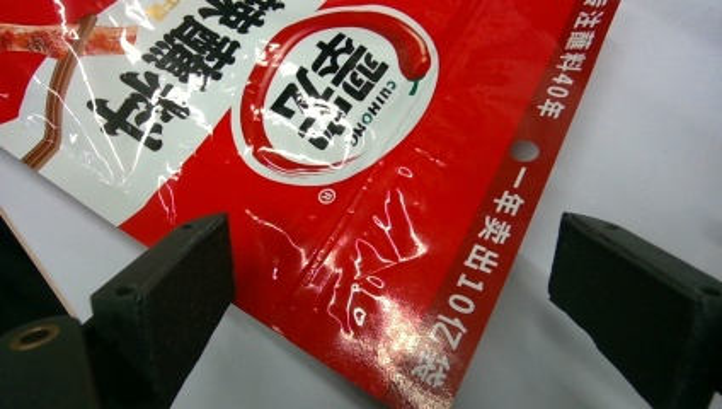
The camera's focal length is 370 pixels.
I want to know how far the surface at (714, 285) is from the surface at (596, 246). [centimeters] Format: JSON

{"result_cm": 1.9}

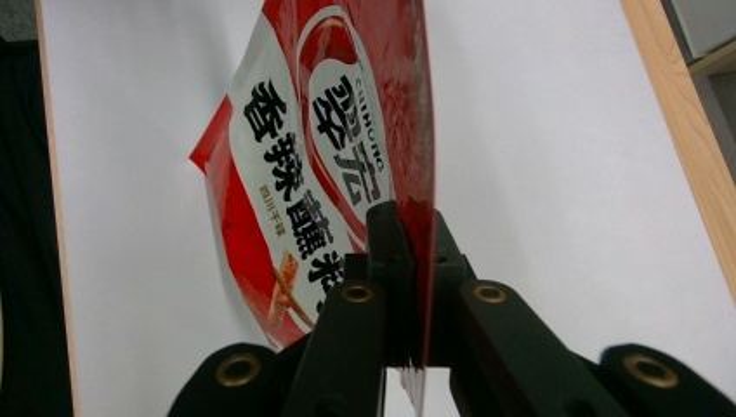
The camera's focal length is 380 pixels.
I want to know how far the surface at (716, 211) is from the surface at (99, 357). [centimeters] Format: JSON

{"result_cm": 53.1}

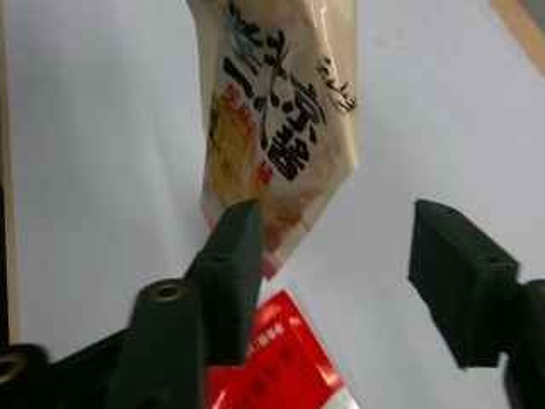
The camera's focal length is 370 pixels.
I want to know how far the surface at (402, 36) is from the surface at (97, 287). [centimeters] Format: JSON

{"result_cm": 35.9}

